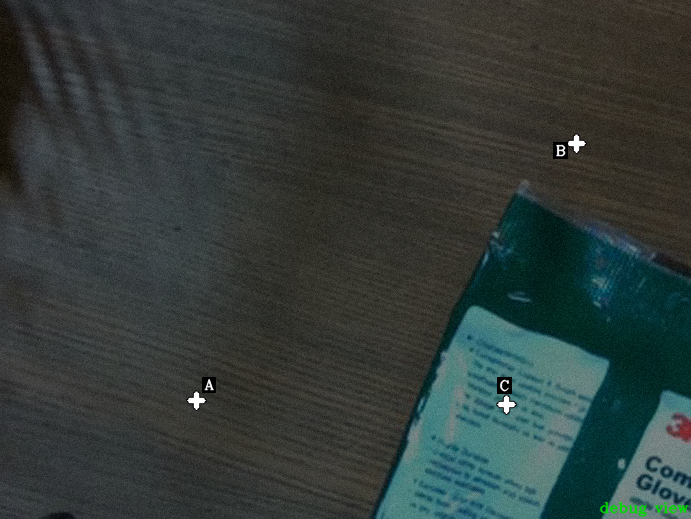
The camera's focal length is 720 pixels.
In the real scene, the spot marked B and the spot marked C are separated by 0.097 meters, point to point.
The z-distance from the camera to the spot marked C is 0.232 meters.
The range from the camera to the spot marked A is 0.260 meters.
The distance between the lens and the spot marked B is 0.251 meters.
